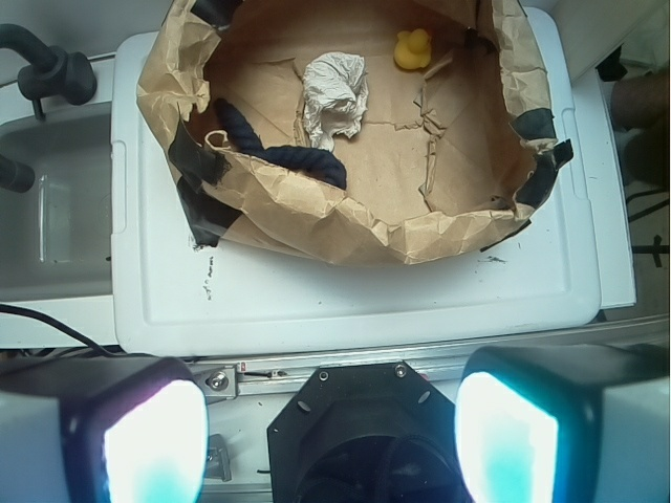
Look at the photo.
**Estimate the camera's range to the spot at (554, 67). Round it.**
29cm

**Find the depth of the spot at (239, 447). Round it.**
28cm

**closest to cam between the spot at (218, 112) and the spot at (264, 212)?**
the spot at (264, 212)

**Which one is more in the foreground, the spot at (543, 146) or the white board near (347, 300)?**
the spot at (543, 146)

